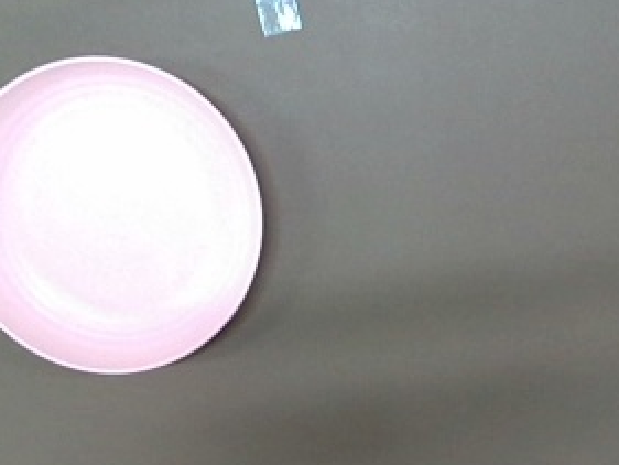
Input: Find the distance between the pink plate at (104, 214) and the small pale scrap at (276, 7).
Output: Approximately 0.171 meters.
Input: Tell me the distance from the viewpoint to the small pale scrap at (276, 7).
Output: Approximately 0.538 meters.
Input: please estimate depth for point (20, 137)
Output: Approximately 0.549 meters.
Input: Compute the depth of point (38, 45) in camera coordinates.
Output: Approximately 0.553 meters.
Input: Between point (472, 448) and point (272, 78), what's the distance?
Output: Approximately 0.276 meters.
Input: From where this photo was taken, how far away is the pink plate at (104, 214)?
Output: Approximately 0.560 meters.
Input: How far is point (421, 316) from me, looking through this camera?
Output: Approximately 0.554 meters.
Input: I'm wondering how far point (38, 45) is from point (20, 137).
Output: Approximately 0.060 meters.
